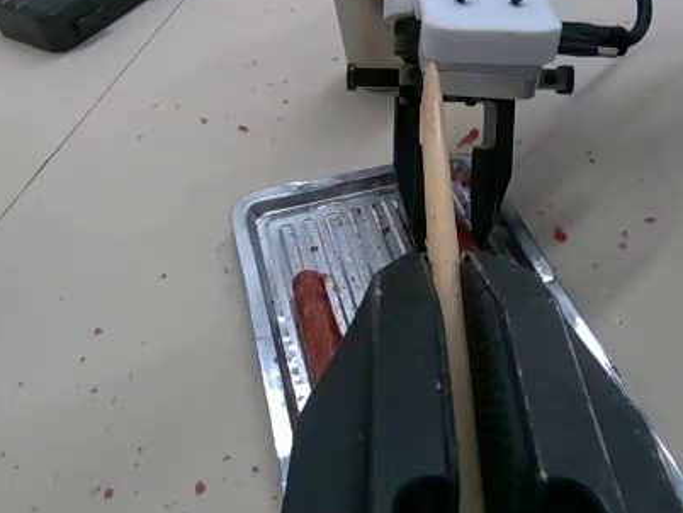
### How distant is pixel (x=26, y=486) from pixel (x=553, y=255)?
A: 1.0 inches B: 4.5 inches C: 2.1 inches D: 9.3 inches
D

### How much distance separates the camera from pixel (x=107, y=199)?
A: 8.3 inches B: 4.7 inches C: 14.7 inches D: 25.9 inches
C

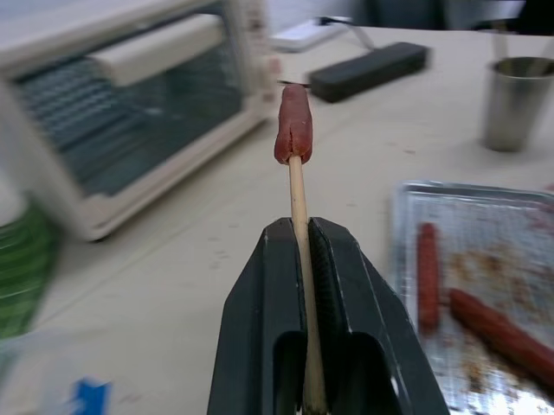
### How distant is the wooden skewer at pixel (x=299, y=194) from pixel (x=67, y=319)?
A: 10.6 inches B: 28.3 inches C: 17.3 inches
A

### How much distance separates the camera from the wooden skewer at pixel (x=299, y=194)?
A: 6.4 inches B: 4.2 inches
B

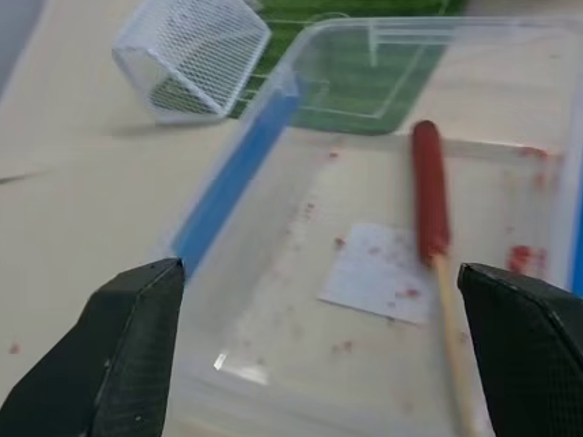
### How distant is the stick at pixel (x=437, y=232) from pixel (x=402, y=98)?
A: 8.4 inches B: 4.6 inches C: 2.5 inches
B

### How much distance separates the camera from the stick at pixel (x=437, y=232)?
A: 9.6 inches B: 2.4 inches C: 4.8 inches D: 19.3 inches
A

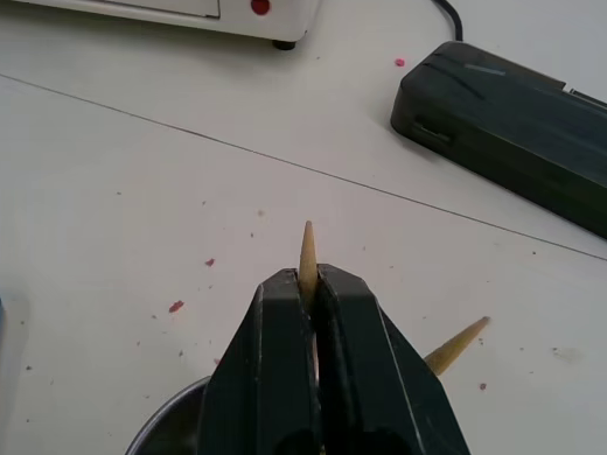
### How distant is pixel (x=461, y=48) from the skewer at pixel (x=307, y=252)?
A: 9.5 inches B: 4.5 inches
A

### How much distance separates the camera from pixel (x=461, y=48)?
A: 11.4 inches B: 21.0 inches
A

